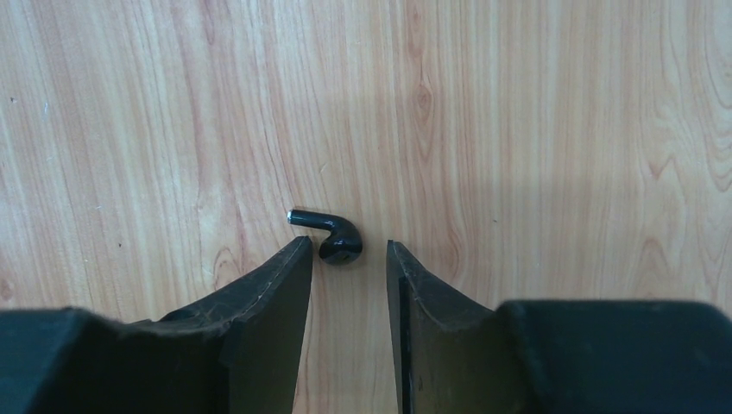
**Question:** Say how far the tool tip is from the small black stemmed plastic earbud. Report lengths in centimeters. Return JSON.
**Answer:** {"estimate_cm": 0.5}

